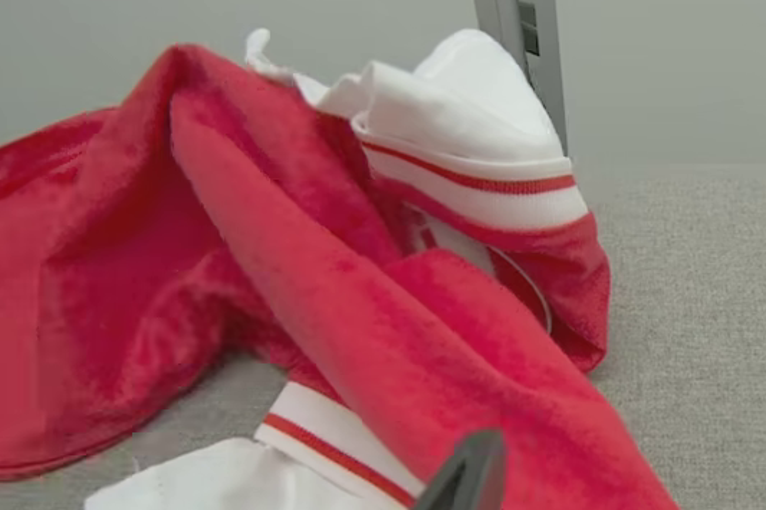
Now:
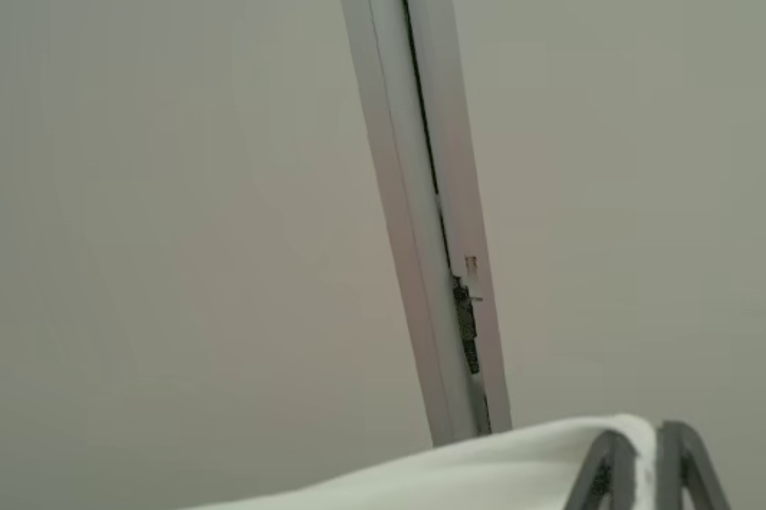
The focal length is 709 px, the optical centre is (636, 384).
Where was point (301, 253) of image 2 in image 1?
out of view
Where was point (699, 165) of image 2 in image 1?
out of view
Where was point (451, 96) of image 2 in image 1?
out of view
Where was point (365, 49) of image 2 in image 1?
out of view
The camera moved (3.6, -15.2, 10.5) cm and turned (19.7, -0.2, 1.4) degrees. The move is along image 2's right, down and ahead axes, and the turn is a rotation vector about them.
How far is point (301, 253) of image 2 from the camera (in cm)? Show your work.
Match in image 1: out of view, so can't triangulate
Depth by eye ≈ 51.7 cm
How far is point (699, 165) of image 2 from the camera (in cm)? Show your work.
Match in image 1: out of view, so can't triangulate
Depth by eye ≈ 49.1 cm
